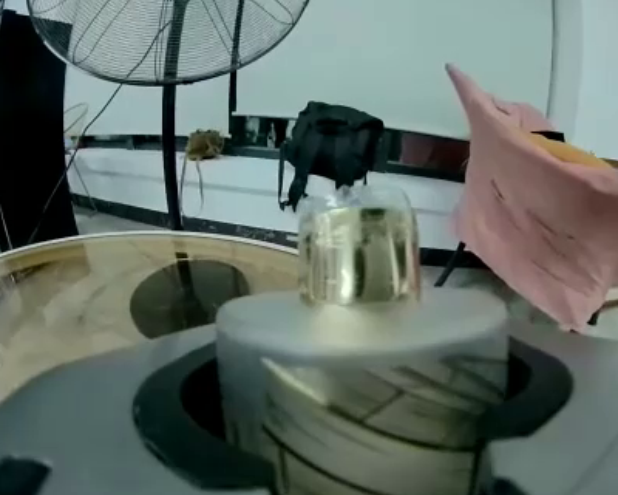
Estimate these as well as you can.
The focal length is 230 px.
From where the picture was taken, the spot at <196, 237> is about 21.7cm away.
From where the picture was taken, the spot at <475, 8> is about 56.2cm away.
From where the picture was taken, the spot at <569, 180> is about 28.0cm away.
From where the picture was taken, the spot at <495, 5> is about 51.4cm away.
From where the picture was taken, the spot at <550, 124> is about 58.5cm away.
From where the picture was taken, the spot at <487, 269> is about 96.3cm away.
